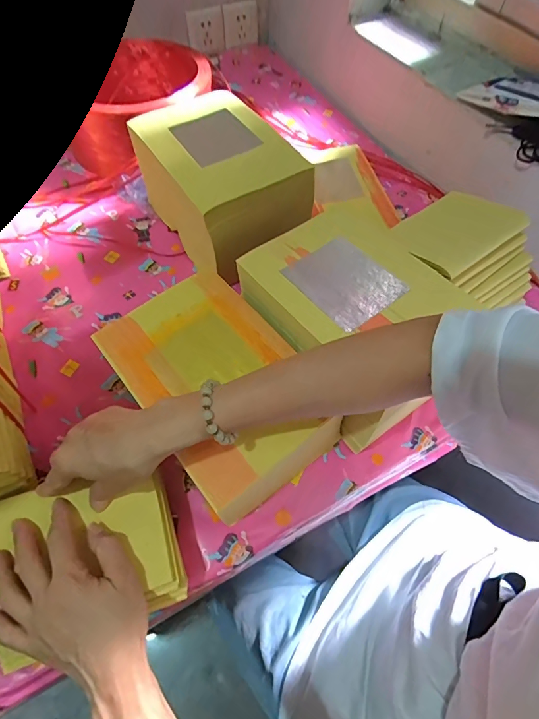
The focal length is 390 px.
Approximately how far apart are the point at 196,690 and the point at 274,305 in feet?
3.36

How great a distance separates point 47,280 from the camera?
579mm

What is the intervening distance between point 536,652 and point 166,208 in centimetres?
62.1

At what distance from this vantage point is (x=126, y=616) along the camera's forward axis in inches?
11.89

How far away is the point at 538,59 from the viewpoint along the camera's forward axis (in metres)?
0.63

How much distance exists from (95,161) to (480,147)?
63.0 centimetres

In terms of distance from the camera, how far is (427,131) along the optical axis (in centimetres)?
69.7

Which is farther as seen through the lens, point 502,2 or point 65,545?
point 502,2

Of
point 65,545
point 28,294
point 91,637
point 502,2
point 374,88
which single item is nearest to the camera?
point 91,637

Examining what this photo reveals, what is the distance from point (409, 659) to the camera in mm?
384

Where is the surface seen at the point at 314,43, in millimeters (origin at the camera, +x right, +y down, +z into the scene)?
(107, -749, 920)

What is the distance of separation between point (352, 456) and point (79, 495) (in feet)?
0.96

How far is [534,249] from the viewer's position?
1.826 feet

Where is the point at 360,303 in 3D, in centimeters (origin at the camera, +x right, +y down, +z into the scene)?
(9.3, -5.7, 40.0)

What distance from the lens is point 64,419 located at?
1.522 feet

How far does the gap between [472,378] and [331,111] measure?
2.520 ft

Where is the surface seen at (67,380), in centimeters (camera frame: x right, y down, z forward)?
(-25.7, 2.6, 49.4)

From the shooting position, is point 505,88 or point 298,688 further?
point 505,88

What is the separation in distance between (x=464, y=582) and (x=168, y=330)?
42.1 cm

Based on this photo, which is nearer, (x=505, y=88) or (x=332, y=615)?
(x=332, y=615)

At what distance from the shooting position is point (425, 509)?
574 mm

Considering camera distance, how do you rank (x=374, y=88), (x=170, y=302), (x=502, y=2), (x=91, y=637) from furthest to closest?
(x=374, y=88)
(x=502, y=2)
(x=170, y=302)
(x=91, y=637)

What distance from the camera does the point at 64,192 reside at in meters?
0.67
